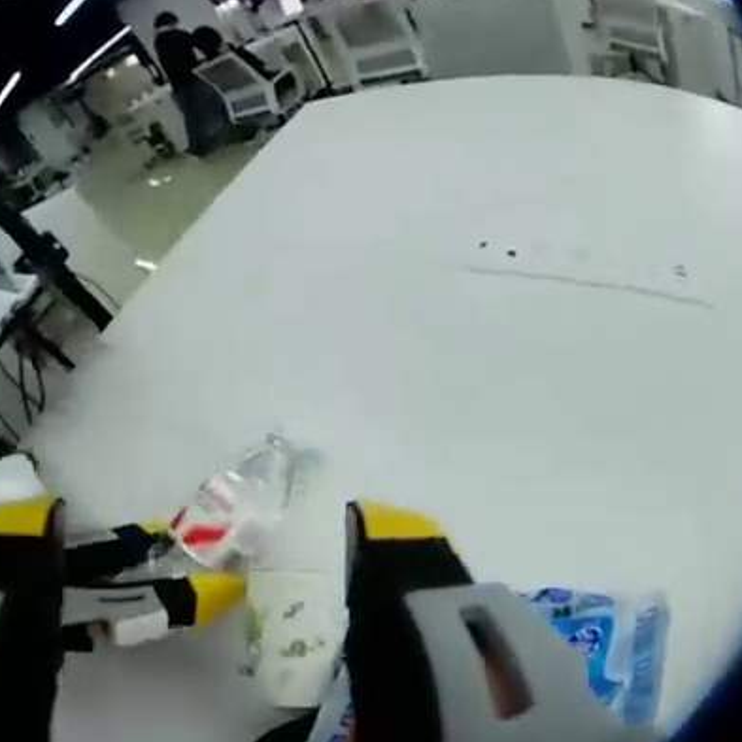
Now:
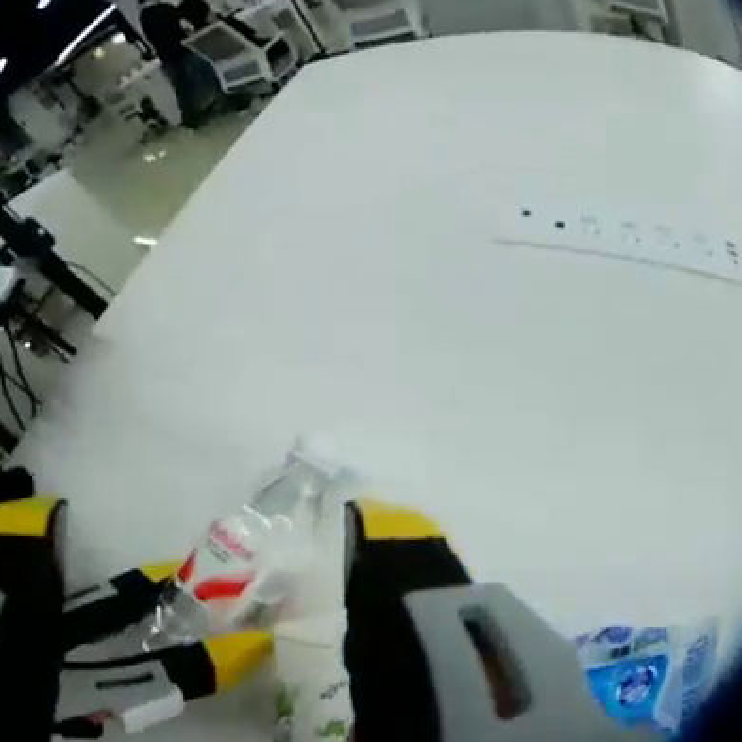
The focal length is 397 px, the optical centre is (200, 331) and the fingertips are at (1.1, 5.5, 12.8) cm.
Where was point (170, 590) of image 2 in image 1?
[162, 542]
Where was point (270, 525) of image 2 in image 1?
[248, 485]
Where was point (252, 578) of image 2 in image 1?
[230, 526]
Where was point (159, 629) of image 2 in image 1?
[151, 569]
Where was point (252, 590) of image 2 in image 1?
[230, 536]
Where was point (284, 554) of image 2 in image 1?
[258, 508]
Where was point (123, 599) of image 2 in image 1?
[122, 546]
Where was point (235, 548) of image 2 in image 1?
[218, 501]
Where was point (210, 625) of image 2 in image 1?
[194, 568]
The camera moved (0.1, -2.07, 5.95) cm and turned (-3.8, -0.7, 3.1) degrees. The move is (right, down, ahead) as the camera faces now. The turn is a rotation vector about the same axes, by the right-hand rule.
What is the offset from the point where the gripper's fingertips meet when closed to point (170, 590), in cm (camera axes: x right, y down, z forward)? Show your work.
In image 1: (162, 542)
Lens distortion: too large to triangulate
Estimated depth ≈ 19.3 cm
Right of the camera ≈ -1.7 cm
Down from the camera ≈ 15.0 cm
From the fingertips = (right, down, depth) - fingertips = (-1.7, 15.0, 19.3) - (1.1, 5.5, 12.8) = (-2.8, 9.5, 6.5) cm
Would closing now pinch that exact spot? no
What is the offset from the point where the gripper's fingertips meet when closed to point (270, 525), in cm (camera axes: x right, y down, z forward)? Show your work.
In image 1: (248, 485)
Lens distortion: too large to triangulate
Estimated depth ≈ 18.4 cm
Right of the camera ≈ 3.6 cm
Down from the camera ≈ 10.0 cm
From the fingertips = (right, down, depth) - fingertips = (3.6, 10.0, 18.4) - (1.1, 5.5, 12.8) = (2.5, 4.5, 5.6) cm
Would closing now pinch that exact spot? no
